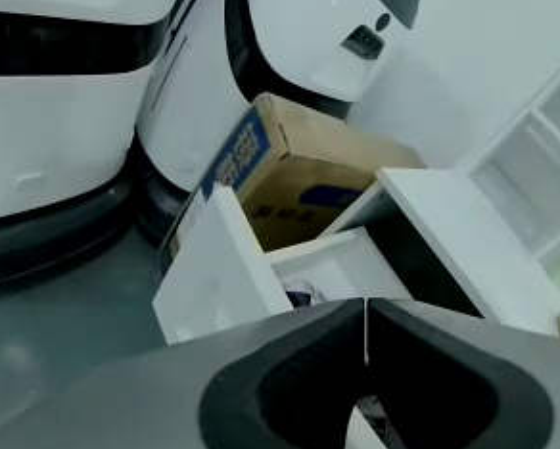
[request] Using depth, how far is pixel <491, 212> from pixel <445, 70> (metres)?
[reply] 0.553
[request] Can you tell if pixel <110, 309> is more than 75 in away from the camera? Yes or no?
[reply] No
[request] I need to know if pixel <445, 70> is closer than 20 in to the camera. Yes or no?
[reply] No
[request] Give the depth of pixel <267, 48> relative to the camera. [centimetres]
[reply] 57.8
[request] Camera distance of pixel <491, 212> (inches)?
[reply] 23.7
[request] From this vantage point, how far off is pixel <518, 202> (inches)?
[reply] 27.3
